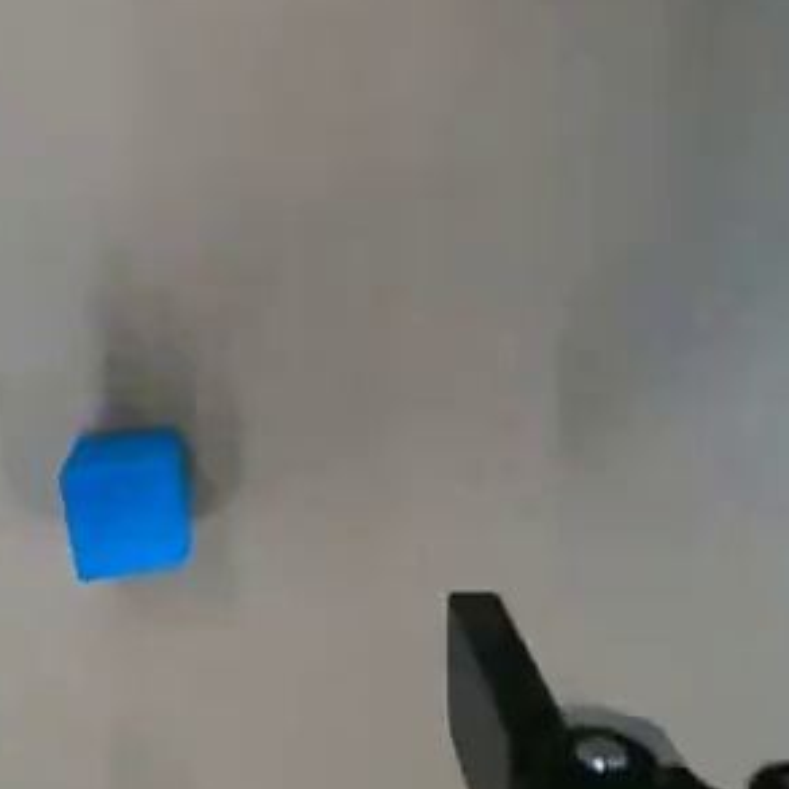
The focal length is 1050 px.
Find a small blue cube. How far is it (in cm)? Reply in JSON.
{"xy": [122, 477], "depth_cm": 17.2}
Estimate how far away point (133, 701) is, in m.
0.201
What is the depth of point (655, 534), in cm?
19.9
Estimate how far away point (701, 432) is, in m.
0.197
